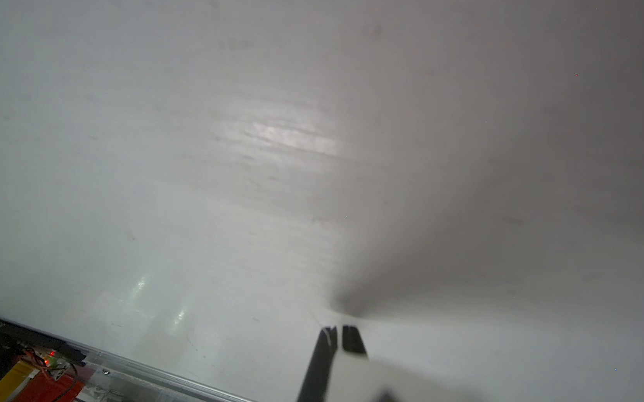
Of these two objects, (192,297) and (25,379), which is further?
(25,379)

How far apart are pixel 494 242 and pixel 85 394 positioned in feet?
3.340

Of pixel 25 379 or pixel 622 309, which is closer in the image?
pixel 622 309

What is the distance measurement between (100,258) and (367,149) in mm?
142

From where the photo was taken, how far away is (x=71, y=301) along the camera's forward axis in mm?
198

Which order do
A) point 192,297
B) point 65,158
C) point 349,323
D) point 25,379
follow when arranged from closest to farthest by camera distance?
point 65,158 → point 349,323 → point 192,297 → point 25,379

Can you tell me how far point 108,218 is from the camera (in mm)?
100

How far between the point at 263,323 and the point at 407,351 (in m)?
0.068

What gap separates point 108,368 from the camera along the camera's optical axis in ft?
1.180

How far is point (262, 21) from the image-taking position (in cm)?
4.2

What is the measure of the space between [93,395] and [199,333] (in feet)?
2.679

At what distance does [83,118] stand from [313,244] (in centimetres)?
6.6

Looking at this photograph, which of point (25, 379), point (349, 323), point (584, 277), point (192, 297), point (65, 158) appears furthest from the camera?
point (25, 379)

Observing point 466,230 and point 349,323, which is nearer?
point 466,230

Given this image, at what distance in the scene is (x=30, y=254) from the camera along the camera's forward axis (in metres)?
0.150

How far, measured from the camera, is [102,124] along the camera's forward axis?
0.067 meters

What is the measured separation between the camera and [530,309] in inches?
2.85

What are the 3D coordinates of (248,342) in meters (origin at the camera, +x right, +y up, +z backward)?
(-0.043, -0.077, -0.158)

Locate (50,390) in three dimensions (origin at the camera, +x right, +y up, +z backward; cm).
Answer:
(-58.2, -37.8, -60.3)

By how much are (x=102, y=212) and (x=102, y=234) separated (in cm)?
1.8

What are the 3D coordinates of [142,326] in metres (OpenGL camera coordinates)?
(-0.126, -0.082, -0.194)

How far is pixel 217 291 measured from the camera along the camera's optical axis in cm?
11.9

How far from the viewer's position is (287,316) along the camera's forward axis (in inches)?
4.67
